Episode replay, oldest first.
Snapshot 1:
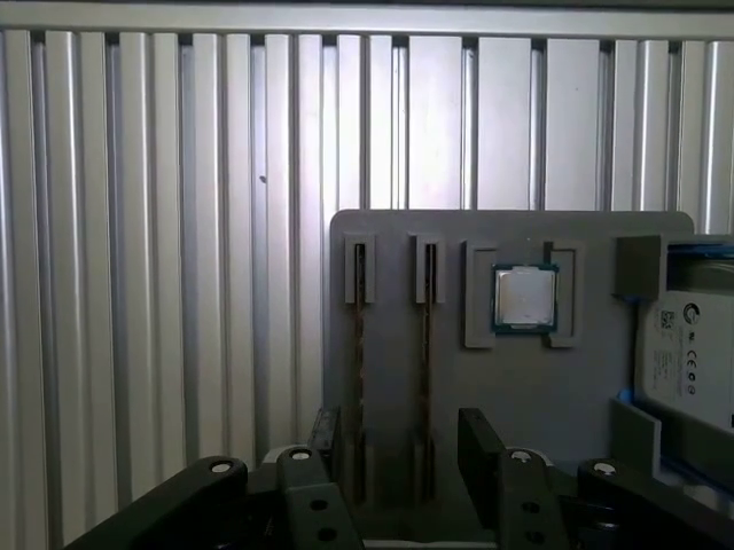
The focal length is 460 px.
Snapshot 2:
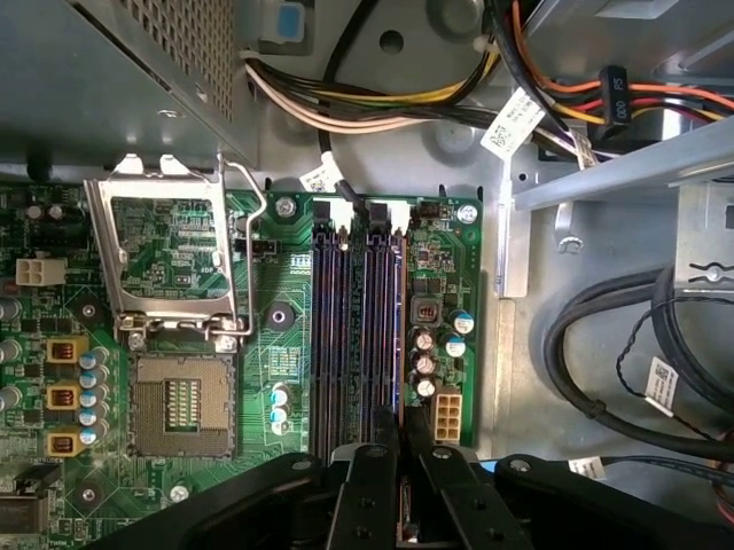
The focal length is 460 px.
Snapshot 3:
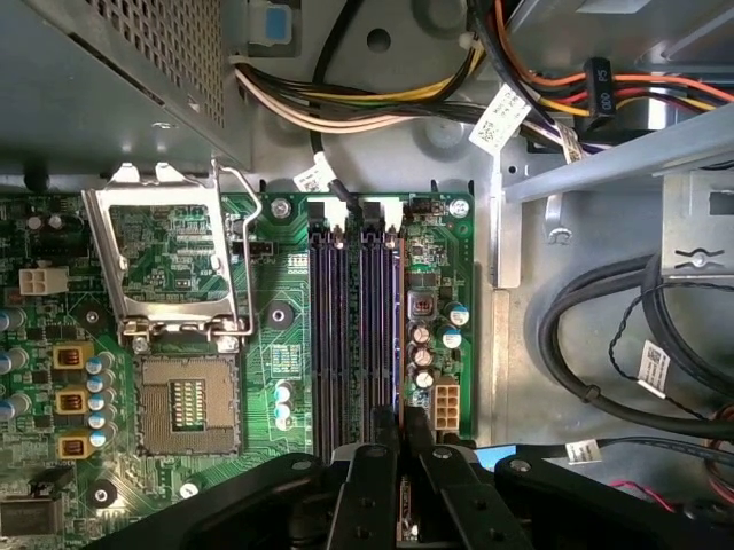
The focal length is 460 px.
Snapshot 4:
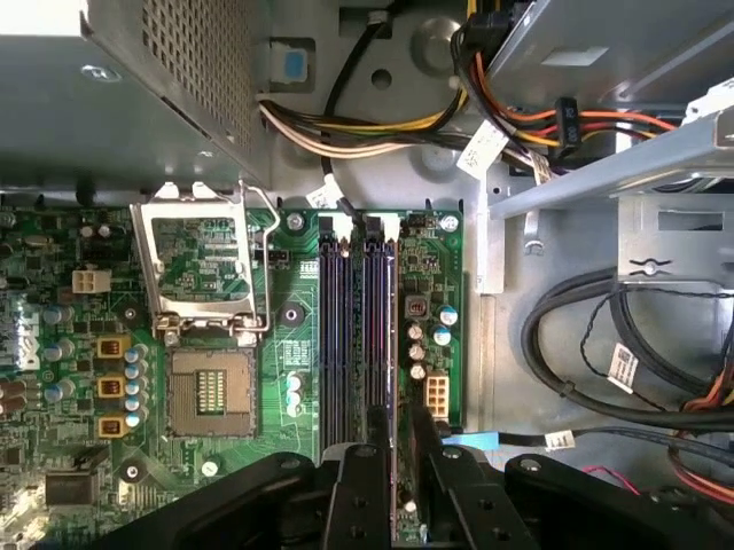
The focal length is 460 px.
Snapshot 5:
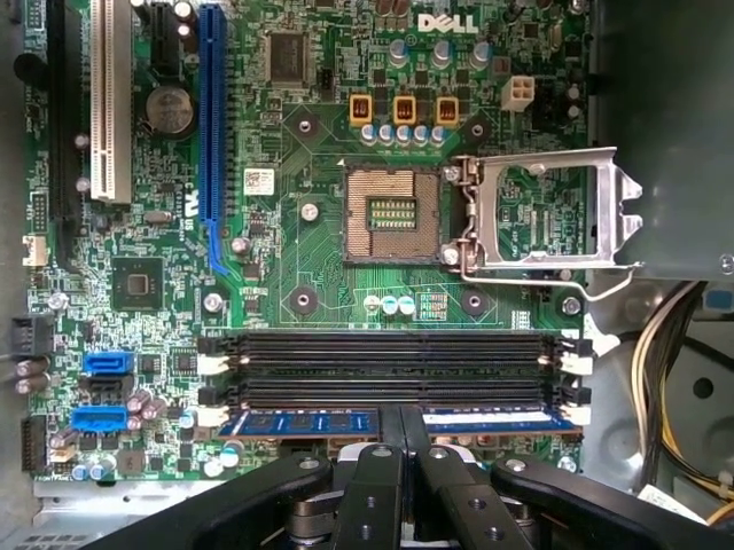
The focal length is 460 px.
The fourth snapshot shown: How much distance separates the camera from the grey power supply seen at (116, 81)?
85 millimetres

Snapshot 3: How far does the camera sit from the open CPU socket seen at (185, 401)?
185 millimetres

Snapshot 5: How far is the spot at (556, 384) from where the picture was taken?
190 millimetres

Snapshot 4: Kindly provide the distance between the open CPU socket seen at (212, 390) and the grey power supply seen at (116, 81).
157 millimetres

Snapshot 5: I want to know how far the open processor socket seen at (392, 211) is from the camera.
196 millimetres

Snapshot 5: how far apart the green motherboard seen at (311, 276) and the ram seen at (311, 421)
60 millimetres

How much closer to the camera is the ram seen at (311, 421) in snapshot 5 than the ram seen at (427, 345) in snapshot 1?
70 millimetres

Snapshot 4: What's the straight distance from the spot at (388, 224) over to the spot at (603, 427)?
140 millimetres

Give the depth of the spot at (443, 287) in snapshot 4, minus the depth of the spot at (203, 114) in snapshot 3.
88 millimetres

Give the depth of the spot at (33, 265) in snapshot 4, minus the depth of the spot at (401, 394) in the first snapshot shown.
-48 millimetres

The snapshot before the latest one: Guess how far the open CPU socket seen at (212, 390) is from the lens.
211 millimetres

